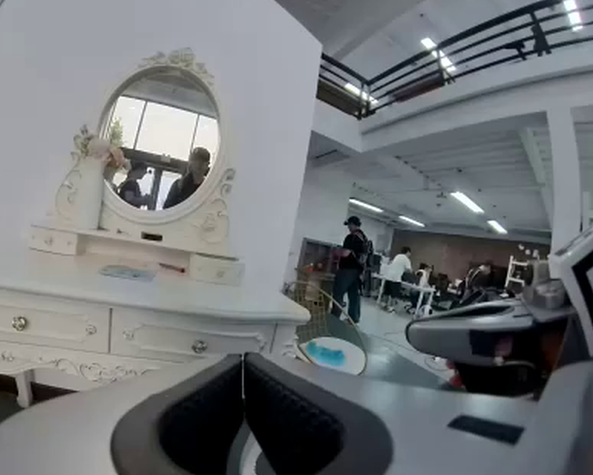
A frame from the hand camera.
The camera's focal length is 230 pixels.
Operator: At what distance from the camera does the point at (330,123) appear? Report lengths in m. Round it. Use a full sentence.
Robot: The picture puts the point at (330,123) at a depth of 3.0m.
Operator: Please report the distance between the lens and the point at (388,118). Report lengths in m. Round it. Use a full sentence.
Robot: The distance between the lens and the point at (388,118) is 2.9m.
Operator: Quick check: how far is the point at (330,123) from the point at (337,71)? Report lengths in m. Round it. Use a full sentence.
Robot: The point at (330,123) and the point at (337,71) sit about 1.1m from each other.
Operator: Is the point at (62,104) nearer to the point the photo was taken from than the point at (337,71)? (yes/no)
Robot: Yes
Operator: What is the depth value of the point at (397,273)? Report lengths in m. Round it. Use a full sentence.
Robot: The depth at the point at (397,273) is 5.7m.
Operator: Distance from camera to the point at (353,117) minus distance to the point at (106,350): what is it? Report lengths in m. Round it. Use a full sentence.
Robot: Relative to the camera, the point at (353,117) is deeper than the point at (106,350) by 2.9m.
